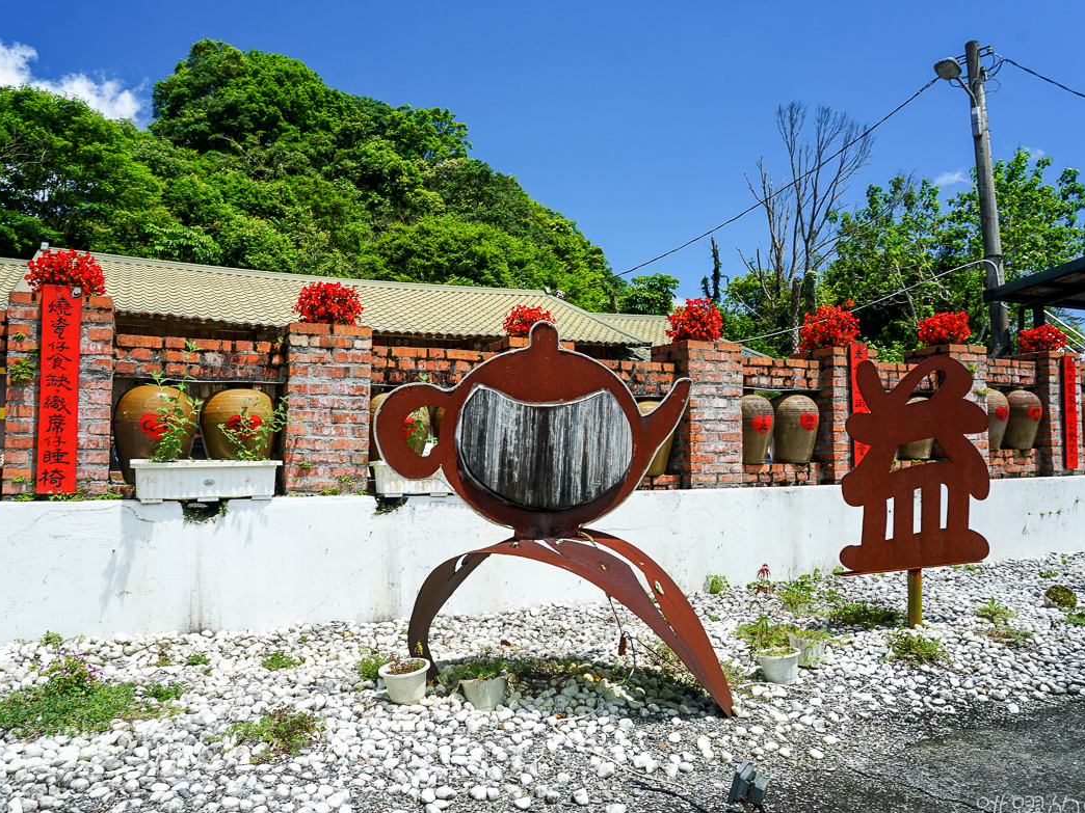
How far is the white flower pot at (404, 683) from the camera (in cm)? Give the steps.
Edge pixels: (378, 673), (426, 673)
Actual span ~ 22.1 cm
Span in the image = 426 - 378 = 48 px
Focal length ~ 720 px
Distance from the camera = focal length * actual span / span in the image = 720 * 22.1 / 48 = 331.5 cm
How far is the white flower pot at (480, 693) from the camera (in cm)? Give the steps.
Edge pixels: (459, 683), (505, 683)
Actual span ~ 21.2 cm
Span in the image = 505 - 459 = 46 px
Distance from the camera = focal length * actual span / span in the image = 720 * 21.2 / 46 = 331.8 cm
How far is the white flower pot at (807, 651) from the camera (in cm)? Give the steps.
Edge pixels: (789, 642), (826, 642)
Actual span ~ 20.1 cm
Span in the image = 826 - 789 = 37 px
Distance from the camera = focal length * actual span / span in the image = 720 * 20.1 / 37 = 391.1 cm
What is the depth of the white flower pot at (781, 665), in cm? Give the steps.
Edge pixels: (757, 660), (798, 660)
Actual span ~ 21.3 cm
Span in the image = 798 - 757 = 41 px
Distance from the camera = focal length * actual span / span in the image = 720 * 21.3 / 41 = 374.0 cm
